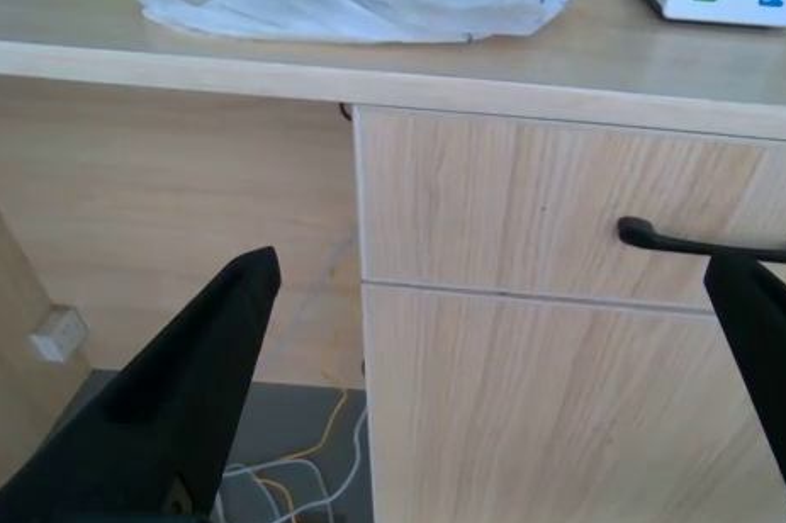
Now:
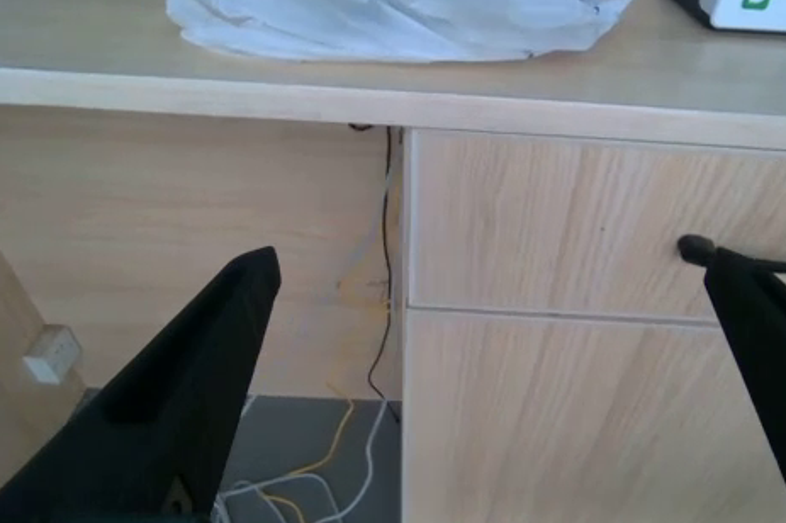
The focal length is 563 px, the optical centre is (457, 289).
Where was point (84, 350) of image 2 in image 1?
[89, 331]
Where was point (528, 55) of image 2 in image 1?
[468, 38]
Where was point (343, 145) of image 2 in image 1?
[333, 131]
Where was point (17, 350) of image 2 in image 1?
[25, 328]
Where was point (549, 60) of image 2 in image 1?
[493, 44]
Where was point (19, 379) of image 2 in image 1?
[27, 357]
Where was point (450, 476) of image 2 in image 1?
[415, 456]
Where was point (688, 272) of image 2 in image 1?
[629, 254]
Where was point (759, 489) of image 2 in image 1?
[721, 482]
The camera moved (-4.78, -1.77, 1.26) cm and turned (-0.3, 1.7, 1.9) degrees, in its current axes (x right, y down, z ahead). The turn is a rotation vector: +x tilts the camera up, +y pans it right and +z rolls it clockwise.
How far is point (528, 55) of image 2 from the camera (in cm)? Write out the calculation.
In image 1: (468, 38)
Lens distortion: small
With the camera's turn undone = (468, 38) rotated by (0.3, -1.7, -1.9) degrees = (443, 34)
Parallax in x = 443 − 528 = -85 px
Pixels from centre = 443 − 457 = -14 px
Depth = (focal length × move right − pixels from centre × move ahead) ÷ parallax = (563 × (-4.78) − (-14) × 1.26) ÷ (-85) = (-2691.14 − (-17.64)) ÷ (-85) = -2673.5 ÷ (-85) = 31.5 cm
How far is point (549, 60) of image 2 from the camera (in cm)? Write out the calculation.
In image 1: (493, 44)
Lens distortion: small
With the camera's turn undone = (493, 44) rotated by (0.3, -1.7, -1.9) degrees = (468, 40)
Parallax in x = 468 − 549 = -81 px
Pixels from centre = 468 − 457 = 11 px
Depth = (focal length × move right − pixels from centre × move ahead) ÷ parallax = (563 × (-4.78) − 11 × 1.26) ÷ (-81) = (-2691.14 − 13.86) ÷ (-81) = -2705 ÷ (-81) = 33.4 cm
